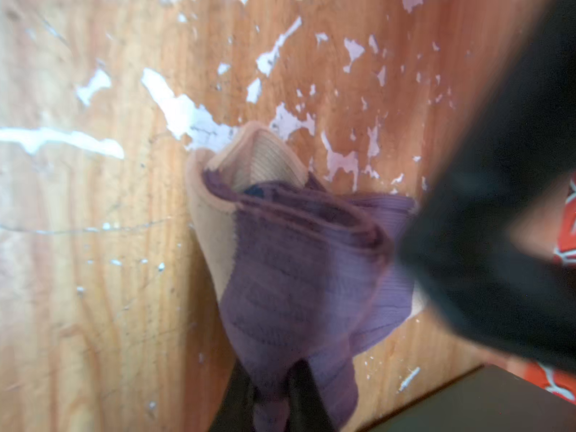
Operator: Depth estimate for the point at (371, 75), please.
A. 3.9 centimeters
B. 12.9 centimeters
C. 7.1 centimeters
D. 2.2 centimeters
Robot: B.
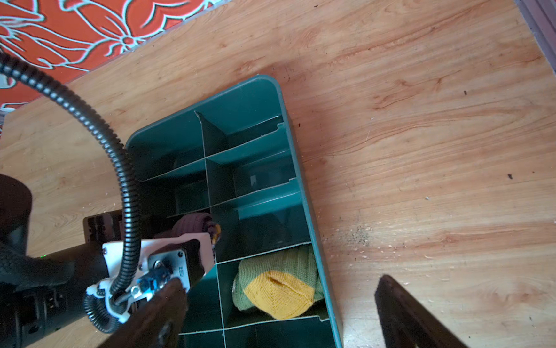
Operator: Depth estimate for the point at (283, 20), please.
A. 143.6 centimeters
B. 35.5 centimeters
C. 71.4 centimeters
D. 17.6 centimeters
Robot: B.
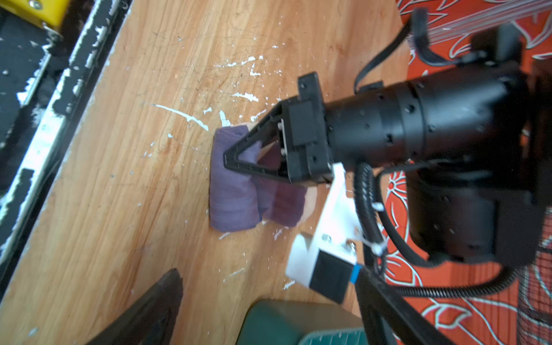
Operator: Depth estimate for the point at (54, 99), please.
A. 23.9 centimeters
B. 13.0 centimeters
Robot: B.
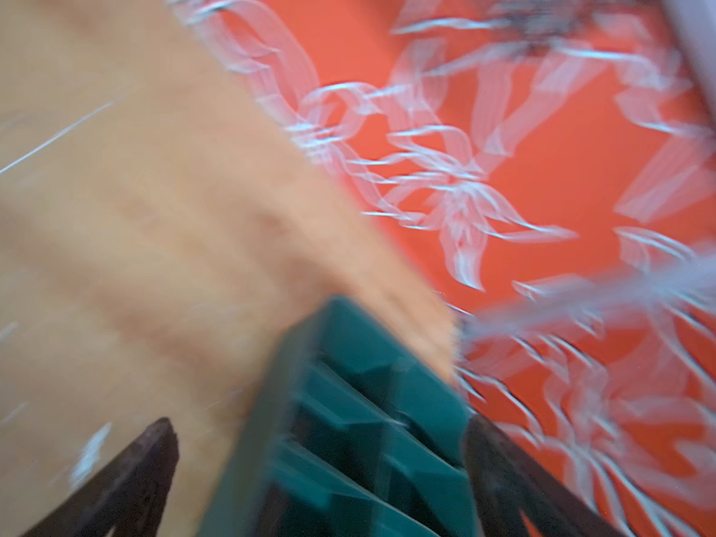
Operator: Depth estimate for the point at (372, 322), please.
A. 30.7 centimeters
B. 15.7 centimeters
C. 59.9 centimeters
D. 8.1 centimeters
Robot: A.
